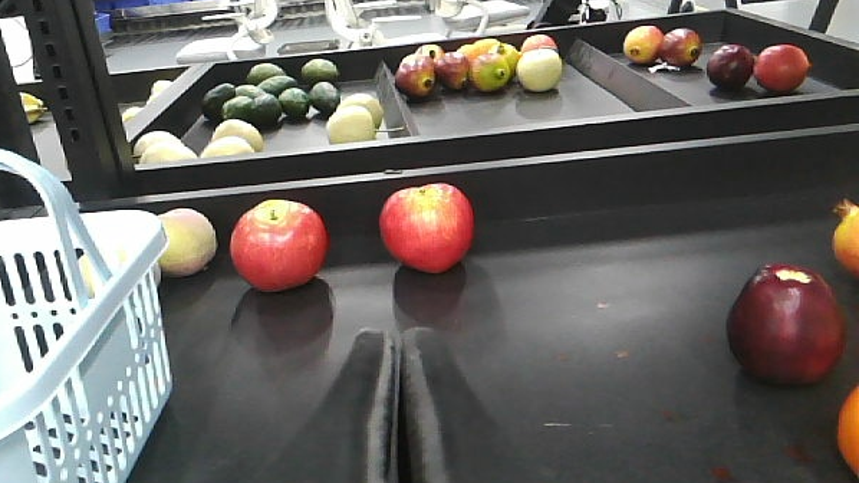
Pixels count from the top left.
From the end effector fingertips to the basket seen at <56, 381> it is 317 millimetres.
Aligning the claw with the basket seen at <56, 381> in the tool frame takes 175 millimetres to the left and 149 millimetres down.
